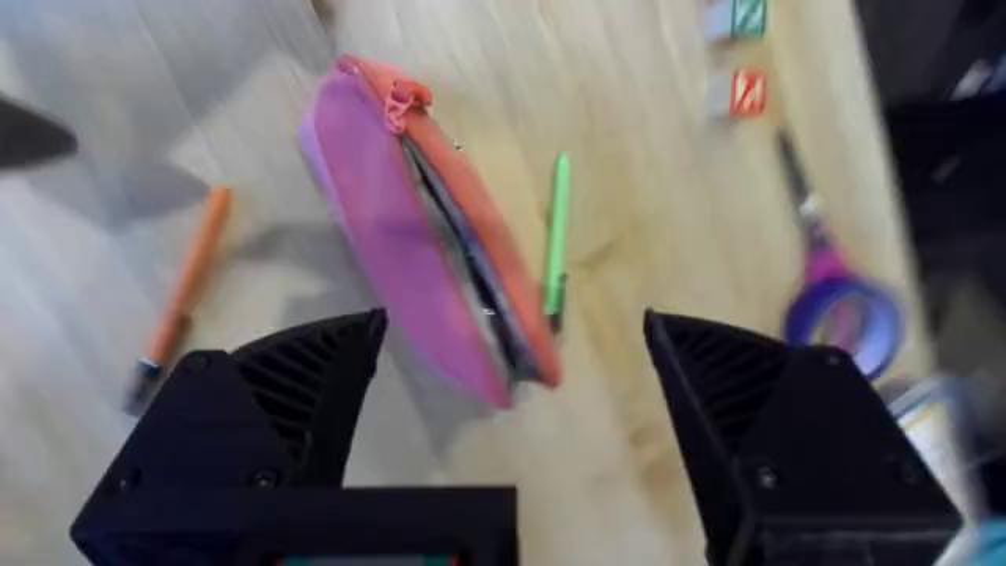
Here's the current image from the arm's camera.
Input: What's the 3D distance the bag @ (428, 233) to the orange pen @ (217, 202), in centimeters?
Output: 13.8 cm
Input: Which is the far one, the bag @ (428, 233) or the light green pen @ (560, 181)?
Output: The light green pen
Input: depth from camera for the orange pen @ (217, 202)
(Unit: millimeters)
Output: 344 mm
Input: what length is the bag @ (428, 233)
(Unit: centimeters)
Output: 20.4 cm
